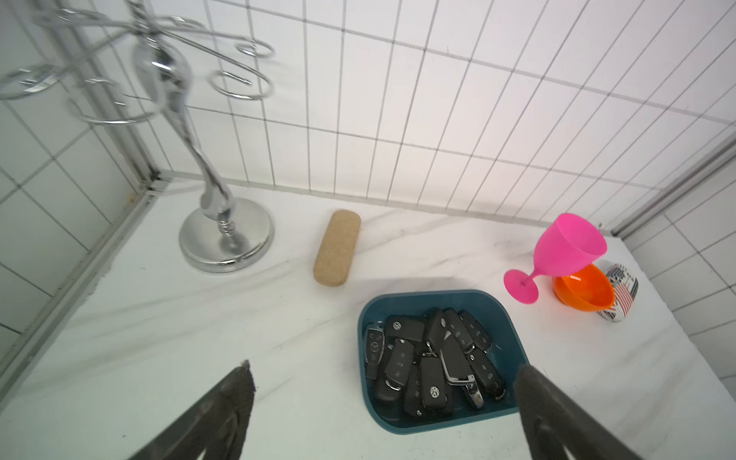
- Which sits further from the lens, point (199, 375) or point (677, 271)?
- point (677, 271)
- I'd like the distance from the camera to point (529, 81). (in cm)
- 43.7 centimeters
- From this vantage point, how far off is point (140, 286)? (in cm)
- 38.2 centimeters
